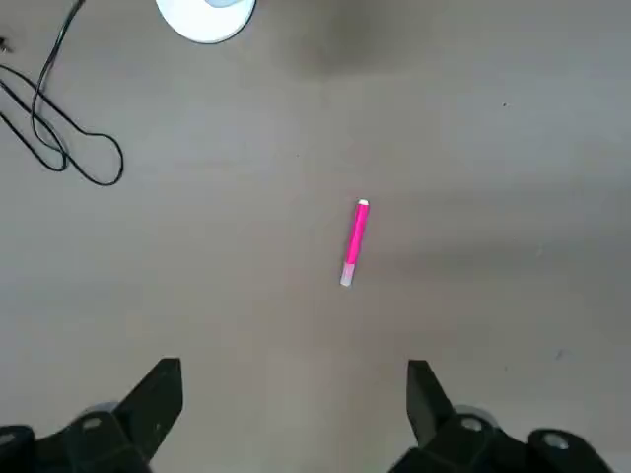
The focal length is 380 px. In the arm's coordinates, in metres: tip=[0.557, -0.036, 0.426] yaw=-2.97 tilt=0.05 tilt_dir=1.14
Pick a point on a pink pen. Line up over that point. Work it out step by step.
Pink pen: pixel (362, 206)
Spot straight below the gripper: (323, 229)
Offset right in the picture ~ 0.056 m
Offset up in the picture ~ 0.035 m
Picture right, in the arm's axes = (cos(yaw), sin(yaw)) = (cos(-2.97), sin(-2.97)) = (-0.985, -0.171)
Picture up, in the arm's axes = (-sin(yaw), cos(yaw)) = (0.171, -0.985)
Move = offset right * picture right + offset up * picture up = 0.056 * (-0.985, -0.171) + 0.035 * (0.171, -0.985) = (-0.049, -0.044) m
Target = tip + move = (0.557, -0.036) + (-0.049, -0.044) = (0.508, -0.080) m
Distance to move = sqrt((-0.049)**2 + (-0.044)**2) = 0.066 m
Lined up before the move (within 0.02 m)? 0.066 >= 0.02, so no
